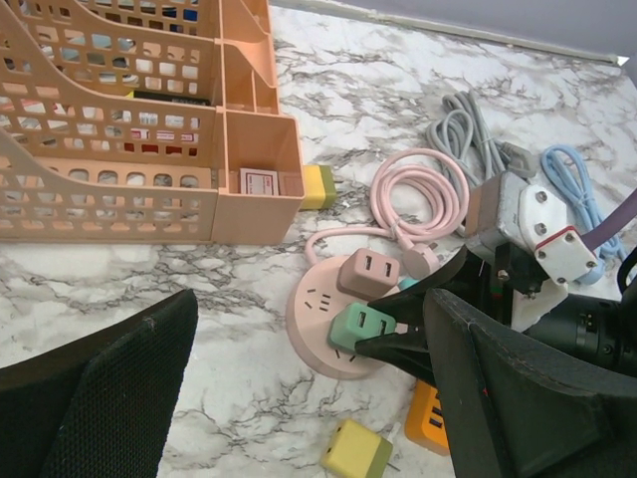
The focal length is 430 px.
Hey, could you tell me where the orange power strip sits relative to the gripper camera? Give me x, y, z in cm, with the axes defined as x right, y down, z forward.
(7.9, 15.0, 36.1)
Find the teal plug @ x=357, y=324 in the camera frame (x right, y down, z forward) and report its coordinates in cm.
(2.0, 6.0, 32.8)
